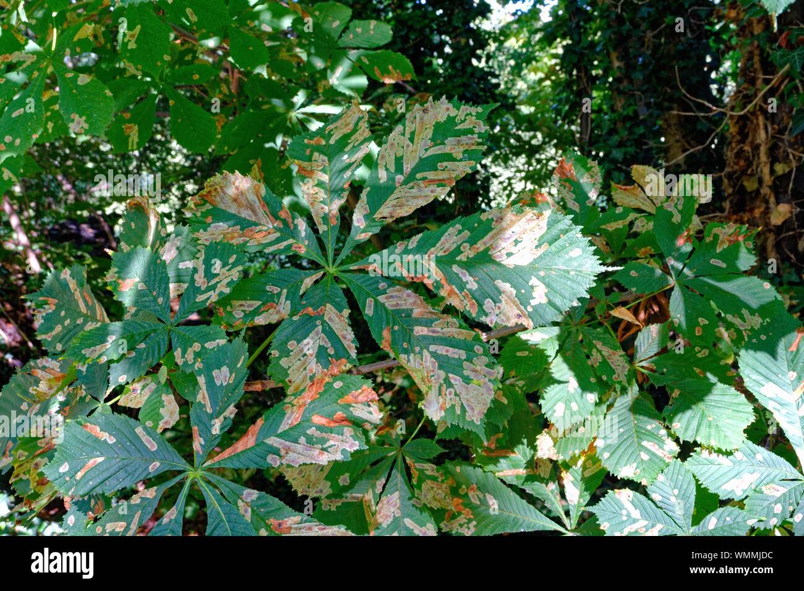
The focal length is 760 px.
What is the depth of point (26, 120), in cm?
75.2
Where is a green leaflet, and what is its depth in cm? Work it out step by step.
Location: (498, 265)
Edge pixels: (355, 265), (602, 270)
Size in pixels = sqrt((602 - 355)**2 + (270 - 265)**2) = 247 px
Actual size ~ 16.5 cm
Distance from the camera = focal length * actual size / size in pixels = 760 * 16.5 / 247 = 50.8 cm
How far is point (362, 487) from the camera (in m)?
0.668
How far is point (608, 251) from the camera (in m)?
0.712
